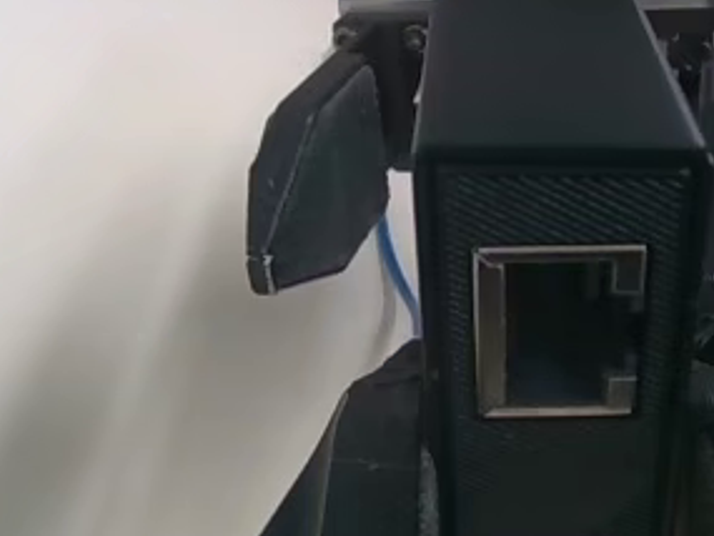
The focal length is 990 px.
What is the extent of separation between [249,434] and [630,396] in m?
0.240

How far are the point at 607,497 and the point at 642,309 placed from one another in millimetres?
17

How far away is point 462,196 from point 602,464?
25mm

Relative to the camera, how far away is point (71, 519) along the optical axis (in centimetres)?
25.8

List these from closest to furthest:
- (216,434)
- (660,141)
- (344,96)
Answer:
(660,141) → (344,96) → (216,434)

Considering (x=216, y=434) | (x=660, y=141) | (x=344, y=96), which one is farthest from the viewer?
(x=216, y=434)

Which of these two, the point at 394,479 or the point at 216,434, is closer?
the point at 394,479

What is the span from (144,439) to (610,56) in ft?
0.750

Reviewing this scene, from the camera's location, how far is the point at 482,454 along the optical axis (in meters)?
0.080

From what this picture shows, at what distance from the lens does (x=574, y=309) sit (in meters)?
0.075

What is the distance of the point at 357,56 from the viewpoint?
6.85 inches

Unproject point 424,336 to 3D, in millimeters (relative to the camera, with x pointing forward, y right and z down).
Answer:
(79, 6, 6)

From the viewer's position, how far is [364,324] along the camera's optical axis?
376mm

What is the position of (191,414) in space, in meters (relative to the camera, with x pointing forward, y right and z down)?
(0.303, -0.049, 0.044)

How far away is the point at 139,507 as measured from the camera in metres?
0.269

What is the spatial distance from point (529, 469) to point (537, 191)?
0.077 ft

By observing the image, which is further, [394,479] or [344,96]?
[344,96]

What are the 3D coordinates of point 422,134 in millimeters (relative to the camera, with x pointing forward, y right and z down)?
(75, 5, -10)

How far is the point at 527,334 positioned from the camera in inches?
3.00

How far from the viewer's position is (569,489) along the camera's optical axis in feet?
0.261

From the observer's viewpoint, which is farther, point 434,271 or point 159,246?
point 159,246

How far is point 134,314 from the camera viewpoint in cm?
32.8
